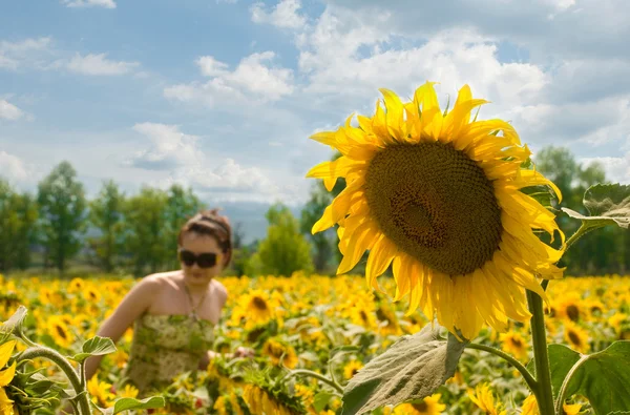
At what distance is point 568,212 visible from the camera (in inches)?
53.8

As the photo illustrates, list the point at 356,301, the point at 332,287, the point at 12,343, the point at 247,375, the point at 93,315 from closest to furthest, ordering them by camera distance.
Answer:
the point at 12,343
the point at 247,375
the point at 356,301
the point at 93,315
the point at 332,287

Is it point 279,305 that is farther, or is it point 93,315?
point 93,315

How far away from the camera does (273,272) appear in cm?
3619

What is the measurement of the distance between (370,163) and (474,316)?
0.50m

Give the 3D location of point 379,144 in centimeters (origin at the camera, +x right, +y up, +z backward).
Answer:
(17, 17, -165)

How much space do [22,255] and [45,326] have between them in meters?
65.0

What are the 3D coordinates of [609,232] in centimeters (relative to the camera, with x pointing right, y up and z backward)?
(2852, -244, -6000)

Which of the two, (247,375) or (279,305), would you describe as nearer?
(247,375)

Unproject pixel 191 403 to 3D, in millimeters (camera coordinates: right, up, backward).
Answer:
(-496, -789, -2490)

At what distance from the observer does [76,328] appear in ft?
17.3

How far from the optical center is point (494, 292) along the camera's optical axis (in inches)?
63.4

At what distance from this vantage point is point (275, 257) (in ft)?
124

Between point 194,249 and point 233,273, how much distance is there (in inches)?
1667

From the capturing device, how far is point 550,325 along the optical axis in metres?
5.66

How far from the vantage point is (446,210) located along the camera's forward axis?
162 centimetres

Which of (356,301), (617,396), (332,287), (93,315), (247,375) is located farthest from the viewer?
(332,287)

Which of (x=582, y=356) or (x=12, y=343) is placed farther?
(x=582, y=356)

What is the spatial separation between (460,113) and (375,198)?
14.5 inches

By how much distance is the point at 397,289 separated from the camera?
176 centimetres

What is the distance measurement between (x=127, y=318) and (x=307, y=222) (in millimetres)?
62941

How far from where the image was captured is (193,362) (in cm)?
475

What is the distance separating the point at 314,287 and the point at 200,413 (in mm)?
8100
